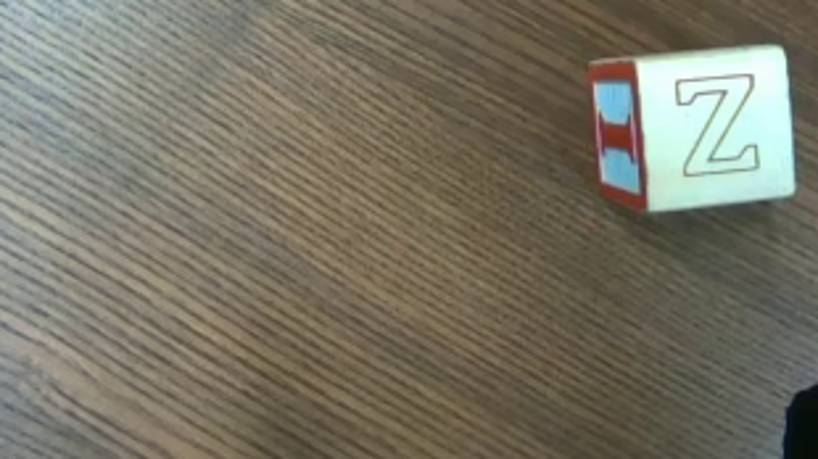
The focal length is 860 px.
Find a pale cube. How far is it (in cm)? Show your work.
Position in the image: (692, 106)
Opposite edges: (597, 138), (789, 121)
Size in the image = √((789 - 597)² + (138 - 121)²) = 193 px
Real size ≈ 3.7 cm
Distance from the camera = focal length × real size / size in the image = 860 × 3.7 / 193 = 16.5 cm
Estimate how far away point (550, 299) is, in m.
0.194
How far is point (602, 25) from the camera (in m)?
0.193
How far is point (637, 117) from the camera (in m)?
0.164
